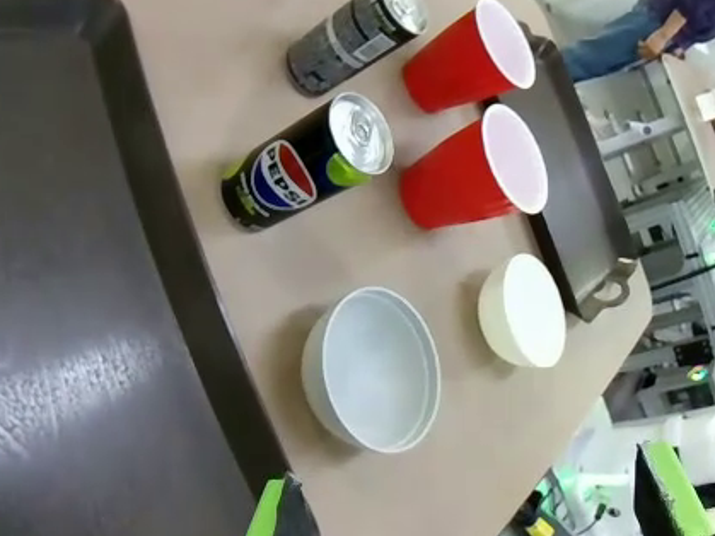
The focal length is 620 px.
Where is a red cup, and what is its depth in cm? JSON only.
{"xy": [482, 58], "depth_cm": 56.4}
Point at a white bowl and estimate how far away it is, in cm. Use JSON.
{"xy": [367, 357], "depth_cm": 45.3}
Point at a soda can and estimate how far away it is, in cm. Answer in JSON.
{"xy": [383, 17], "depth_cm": 43.6}
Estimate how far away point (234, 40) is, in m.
0.451
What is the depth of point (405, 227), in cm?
56.6
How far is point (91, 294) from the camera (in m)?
0.309
